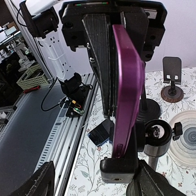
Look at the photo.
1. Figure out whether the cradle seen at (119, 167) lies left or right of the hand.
Right.
